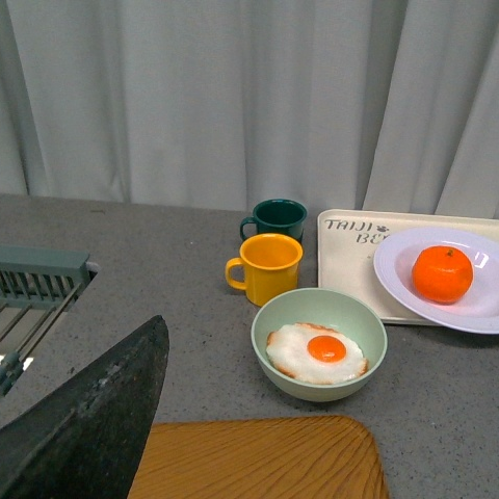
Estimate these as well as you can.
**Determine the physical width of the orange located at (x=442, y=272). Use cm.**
about 7.3 centimetres

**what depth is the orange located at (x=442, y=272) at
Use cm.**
about 50.7 centimetres

